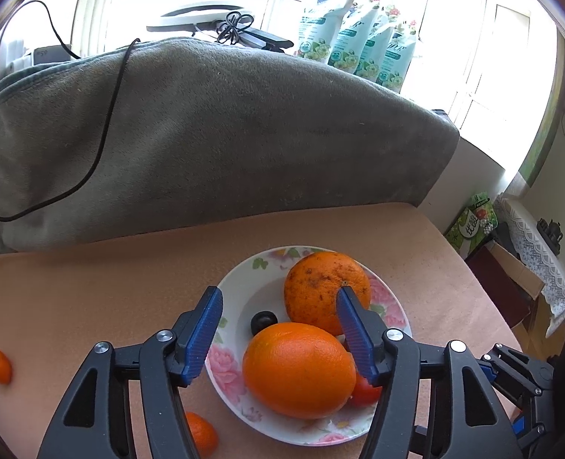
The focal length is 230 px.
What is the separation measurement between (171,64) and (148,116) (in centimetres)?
4.4

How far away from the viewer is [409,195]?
378 mm

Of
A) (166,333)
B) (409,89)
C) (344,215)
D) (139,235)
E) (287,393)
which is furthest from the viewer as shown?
(409,89)

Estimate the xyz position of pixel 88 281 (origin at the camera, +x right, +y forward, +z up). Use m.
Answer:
(-0.190, 0.161, -0.051)

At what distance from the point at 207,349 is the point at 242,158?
154mm

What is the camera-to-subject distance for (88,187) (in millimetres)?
140

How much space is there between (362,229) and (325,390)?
9.18 inches

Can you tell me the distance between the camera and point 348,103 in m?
0.20

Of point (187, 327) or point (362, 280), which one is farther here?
point (362, 280)

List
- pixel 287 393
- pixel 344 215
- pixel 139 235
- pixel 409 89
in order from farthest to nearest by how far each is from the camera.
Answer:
pixel 409 89, pixel 344 215, pixel 139 235, pixel 287 393

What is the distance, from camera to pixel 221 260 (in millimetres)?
220

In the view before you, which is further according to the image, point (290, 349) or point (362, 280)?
point (362, 280)

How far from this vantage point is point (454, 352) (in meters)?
0.06

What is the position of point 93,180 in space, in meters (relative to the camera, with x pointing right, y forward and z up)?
(-0.157, 0.140, 0.041)

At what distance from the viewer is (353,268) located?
17.3 centimetres

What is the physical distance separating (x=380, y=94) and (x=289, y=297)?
231 millimetres

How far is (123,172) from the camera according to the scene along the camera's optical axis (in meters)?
0.15

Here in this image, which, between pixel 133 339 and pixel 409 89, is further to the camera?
pixel 409 89

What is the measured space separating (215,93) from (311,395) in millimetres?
210

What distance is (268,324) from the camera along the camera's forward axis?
16.9 centimetres

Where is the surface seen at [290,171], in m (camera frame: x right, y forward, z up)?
(0.008, 0.229, 0.059)

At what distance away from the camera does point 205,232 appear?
0.23 m

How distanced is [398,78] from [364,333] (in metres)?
0.51
